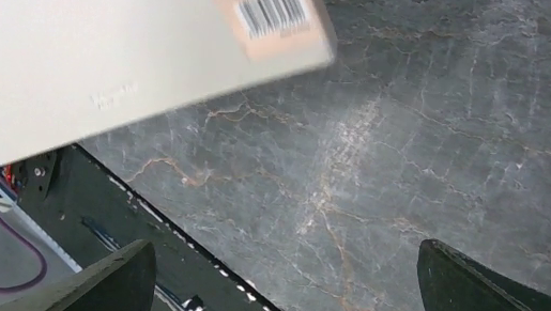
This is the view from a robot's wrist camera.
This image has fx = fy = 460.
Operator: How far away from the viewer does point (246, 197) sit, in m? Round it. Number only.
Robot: 0.38
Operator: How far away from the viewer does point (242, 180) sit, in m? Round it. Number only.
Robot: 0.38
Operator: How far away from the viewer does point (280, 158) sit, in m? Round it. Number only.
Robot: 0.36
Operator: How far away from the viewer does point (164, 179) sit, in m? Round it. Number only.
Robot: 0.43
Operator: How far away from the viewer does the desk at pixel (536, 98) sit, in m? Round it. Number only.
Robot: 0.27
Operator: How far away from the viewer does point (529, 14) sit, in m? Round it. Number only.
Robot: 0.27
